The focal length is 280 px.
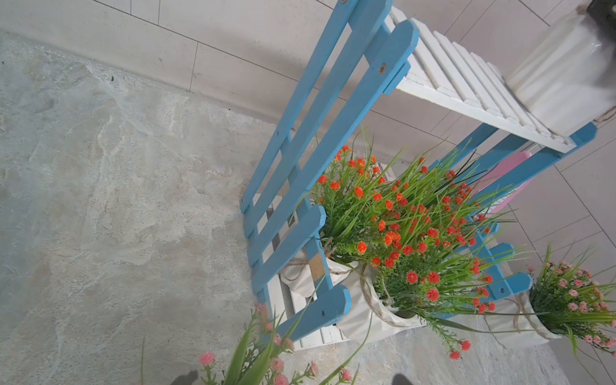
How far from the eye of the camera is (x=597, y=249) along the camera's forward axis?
23.95 inches

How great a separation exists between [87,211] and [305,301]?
0.905 feet

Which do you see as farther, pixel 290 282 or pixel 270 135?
pixel 270 135

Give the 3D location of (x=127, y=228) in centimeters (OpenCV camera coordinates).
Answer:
(-21.1, 4.0, 31.7)

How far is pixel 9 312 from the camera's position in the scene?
0.752ft

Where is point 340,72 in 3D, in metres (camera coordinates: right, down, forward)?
(0.025, -0.087, 0.234)

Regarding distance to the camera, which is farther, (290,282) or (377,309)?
(290,282)

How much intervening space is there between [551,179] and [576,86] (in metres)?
0.536

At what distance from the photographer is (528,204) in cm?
72.7

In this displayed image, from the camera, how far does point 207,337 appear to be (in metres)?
0.292

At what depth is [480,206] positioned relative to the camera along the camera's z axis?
35.1cm

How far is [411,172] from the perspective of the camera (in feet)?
1.124

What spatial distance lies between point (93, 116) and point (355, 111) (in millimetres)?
369

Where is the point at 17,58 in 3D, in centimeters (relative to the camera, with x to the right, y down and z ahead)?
(-38.8, -16.7, 37.5)

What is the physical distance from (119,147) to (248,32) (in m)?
0.259

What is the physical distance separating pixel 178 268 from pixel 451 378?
42.1cm

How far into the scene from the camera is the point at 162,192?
0.364 m

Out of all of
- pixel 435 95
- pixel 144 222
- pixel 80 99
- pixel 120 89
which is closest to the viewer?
pixel 435 95

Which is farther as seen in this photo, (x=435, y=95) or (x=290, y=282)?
(x=290, y=282)

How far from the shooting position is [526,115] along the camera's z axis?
0.941ft

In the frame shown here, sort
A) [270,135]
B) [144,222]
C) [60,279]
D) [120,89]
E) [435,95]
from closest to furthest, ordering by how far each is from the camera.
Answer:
[435,95] < [60,279] < [144,222] < [120,89] < [270,135]

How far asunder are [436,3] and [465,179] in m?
0.282

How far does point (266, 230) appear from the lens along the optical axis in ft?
1.081
